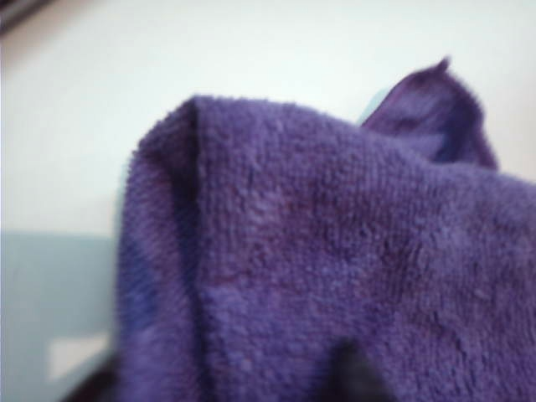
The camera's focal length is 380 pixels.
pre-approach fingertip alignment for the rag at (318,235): 21 mm to the right / 23 mm up
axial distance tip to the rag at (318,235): 19 mm
